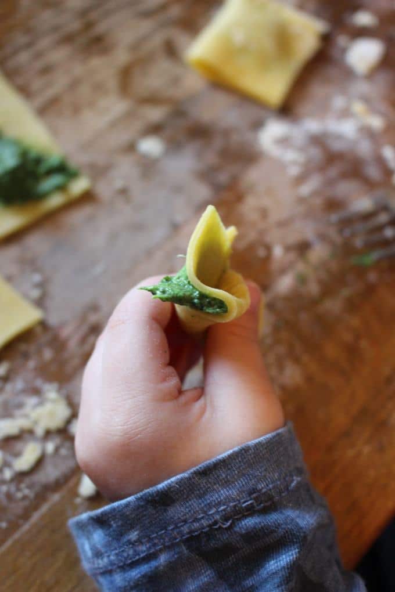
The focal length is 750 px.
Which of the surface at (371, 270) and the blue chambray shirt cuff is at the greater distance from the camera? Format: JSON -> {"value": "surface at (371, 270)"}
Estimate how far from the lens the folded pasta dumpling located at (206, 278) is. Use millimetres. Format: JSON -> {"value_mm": 260}
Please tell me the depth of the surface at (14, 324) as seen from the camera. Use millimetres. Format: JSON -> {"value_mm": 333}
